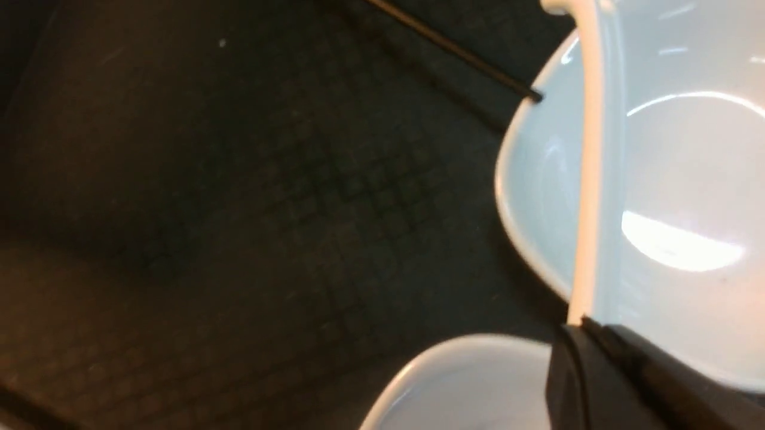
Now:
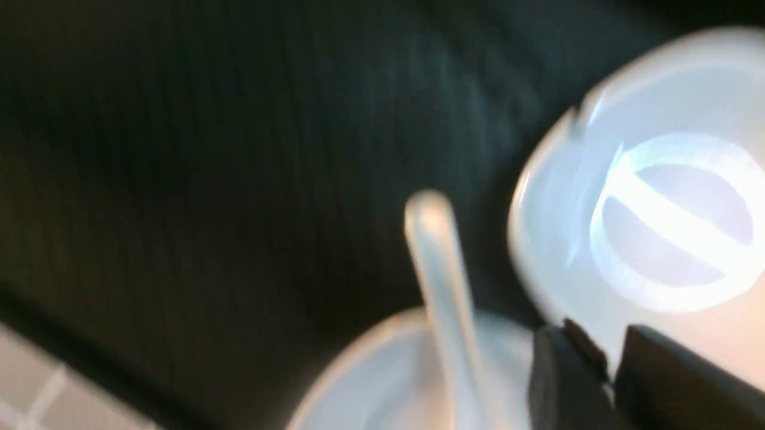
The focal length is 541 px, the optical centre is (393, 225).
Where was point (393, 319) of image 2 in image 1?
[429, 348]
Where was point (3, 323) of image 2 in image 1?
out of view
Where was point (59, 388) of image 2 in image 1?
out of view
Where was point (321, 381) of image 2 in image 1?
out of view
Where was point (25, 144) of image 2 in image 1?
[69, 253]
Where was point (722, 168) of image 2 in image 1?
[742, 103]
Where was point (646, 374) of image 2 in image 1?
on the gripper
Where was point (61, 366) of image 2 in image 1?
out of view
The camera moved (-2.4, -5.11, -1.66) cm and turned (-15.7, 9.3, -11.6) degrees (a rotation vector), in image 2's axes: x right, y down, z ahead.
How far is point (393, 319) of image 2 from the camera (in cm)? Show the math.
Same point in image 1: (429, 348)
Lens distortion: small
With the camera's turn undone = (429, 348) rotated by (15.7, -9.3, 11.6) degrees = (331, 194)
Disparity in y = 194 − 319 = -125 px
Pixels from centre = 194 − 225 = -31 px
Depth = (focal length × move down − pixels from centre × move ahead) / disparity = (541 × (-5.11) − (-31) × (-1.66)) / (-125) = (-2764.51 − 51.46) / (-125) = -2815.97 / (-125) = 22.5 cm
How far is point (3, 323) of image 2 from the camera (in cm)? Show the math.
Same point in image 1: out of view, so can't triangulate
Depth by eye ≈ 23.6 cm
